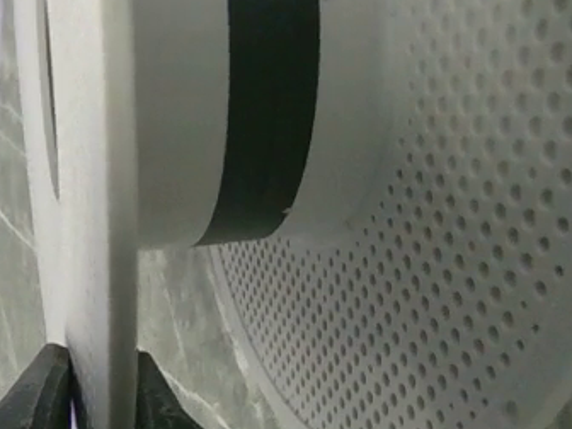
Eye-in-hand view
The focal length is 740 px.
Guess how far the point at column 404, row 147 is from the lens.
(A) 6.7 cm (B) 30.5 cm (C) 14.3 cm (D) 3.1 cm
C

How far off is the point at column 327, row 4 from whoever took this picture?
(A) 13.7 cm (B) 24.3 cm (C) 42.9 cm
A

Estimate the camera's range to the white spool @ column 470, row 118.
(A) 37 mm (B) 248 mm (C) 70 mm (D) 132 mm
D

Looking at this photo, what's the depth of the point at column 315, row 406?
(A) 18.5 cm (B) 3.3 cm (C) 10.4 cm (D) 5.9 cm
A

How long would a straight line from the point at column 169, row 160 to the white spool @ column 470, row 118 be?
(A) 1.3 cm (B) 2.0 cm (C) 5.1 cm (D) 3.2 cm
C

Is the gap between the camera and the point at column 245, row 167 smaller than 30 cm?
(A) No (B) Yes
B

